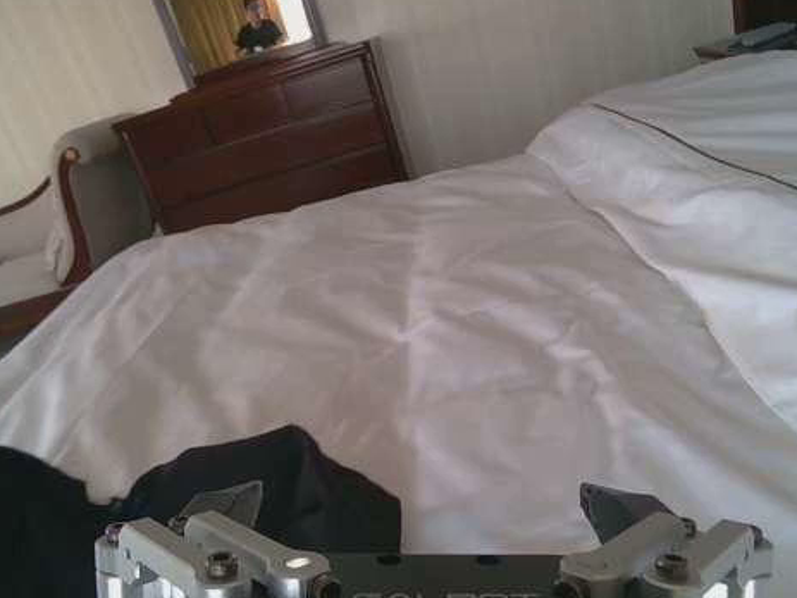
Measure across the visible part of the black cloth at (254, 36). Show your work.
True size ≈ 20.8 cm
Opposite edges: (235, 40), (279, 31)
Size in pixels = √((279 − 235)² + (40 − 31)²) = 45 px
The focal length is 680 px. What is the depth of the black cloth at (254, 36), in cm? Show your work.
Depth = focal length × true size / size in pixels = 680 × 20.8 / 45 = 314.3 cm
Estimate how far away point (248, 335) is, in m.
0.859
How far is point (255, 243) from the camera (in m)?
1.251
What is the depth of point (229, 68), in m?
3.148
